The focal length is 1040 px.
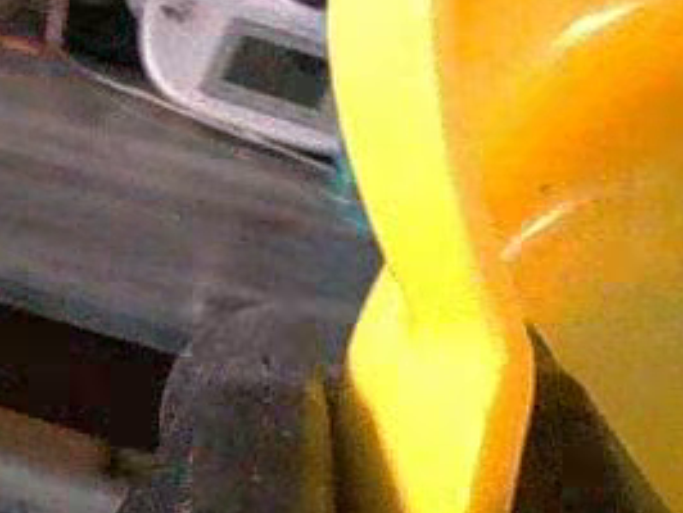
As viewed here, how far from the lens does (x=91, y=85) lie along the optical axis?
911 mm

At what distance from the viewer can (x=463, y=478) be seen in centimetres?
6.1

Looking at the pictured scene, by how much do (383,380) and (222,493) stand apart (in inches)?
0.57

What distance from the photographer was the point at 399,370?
6.8 cm

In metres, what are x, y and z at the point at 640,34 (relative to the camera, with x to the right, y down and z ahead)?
(0.033, -0.024, 0.118)

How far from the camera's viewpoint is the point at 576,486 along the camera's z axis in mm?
63

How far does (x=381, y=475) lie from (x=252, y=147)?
81.7 cm

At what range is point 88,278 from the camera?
1.691ft

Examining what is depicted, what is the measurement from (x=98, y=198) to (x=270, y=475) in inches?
23.25

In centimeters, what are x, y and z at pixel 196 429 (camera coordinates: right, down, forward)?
(-0.9, 1.1, 6.6)

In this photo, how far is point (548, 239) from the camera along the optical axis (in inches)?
4.88

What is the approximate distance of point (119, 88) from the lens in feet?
3.044

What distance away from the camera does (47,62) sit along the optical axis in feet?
3.101

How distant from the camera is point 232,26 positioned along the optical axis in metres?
0.883

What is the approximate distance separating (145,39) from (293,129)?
0.502 feet

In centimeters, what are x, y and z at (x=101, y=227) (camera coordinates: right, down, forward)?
(-13.7, -1.7, 58.6)
